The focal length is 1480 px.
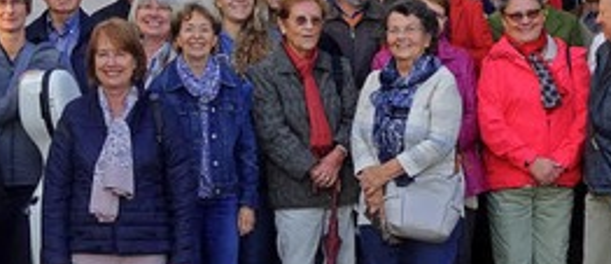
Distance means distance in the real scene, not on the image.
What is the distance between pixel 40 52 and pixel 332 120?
130 cm

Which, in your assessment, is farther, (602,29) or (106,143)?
(602,29)

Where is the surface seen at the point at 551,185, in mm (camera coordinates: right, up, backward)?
(1124, -245, -6724)

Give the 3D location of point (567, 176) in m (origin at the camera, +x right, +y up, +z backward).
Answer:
(1.19, -0.20, -6.69)

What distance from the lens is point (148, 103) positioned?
224 inches

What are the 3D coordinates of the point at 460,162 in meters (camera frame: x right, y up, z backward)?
(0.68, -0.13, -6.50)

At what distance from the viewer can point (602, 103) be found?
6.44 meters

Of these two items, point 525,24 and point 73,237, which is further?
point 525,24

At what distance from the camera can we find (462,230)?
21.9ft

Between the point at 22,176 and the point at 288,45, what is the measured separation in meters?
1.29

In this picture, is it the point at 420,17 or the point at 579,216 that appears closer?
the point at 420,17

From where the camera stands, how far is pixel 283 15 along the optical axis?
6578 millimetres

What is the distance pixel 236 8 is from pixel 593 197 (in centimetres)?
186

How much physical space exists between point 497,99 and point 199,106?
1358 mm

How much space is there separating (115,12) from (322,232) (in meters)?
1.50

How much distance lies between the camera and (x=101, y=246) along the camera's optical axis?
5.48 m

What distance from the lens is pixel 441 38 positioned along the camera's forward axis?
6.85 meters

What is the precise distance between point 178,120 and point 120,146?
0.49m

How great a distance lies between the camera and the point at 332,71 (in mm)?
6644

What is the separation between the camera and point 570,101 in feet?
21.9

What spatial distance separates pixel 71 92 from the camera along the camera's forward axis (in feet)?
19.7
